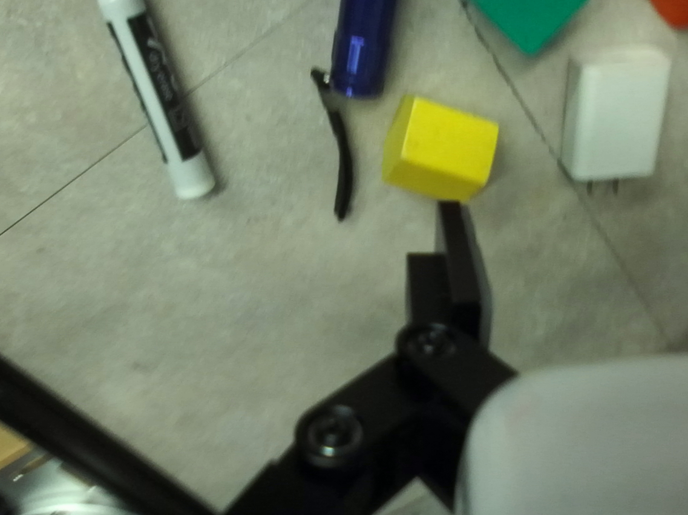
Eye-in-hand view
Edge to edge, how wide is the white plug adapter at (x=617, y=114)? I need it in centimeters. The white plug adapter at (x=617, y=114) is approximately 4.3 centimetres in width.
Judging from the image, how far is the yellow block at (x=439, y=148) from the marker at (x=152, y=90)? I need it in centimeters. The 3D distance between the yellow block at (x=439, y=148) and the marker at (x=152, y=90) comes to 12.2 centimetres.
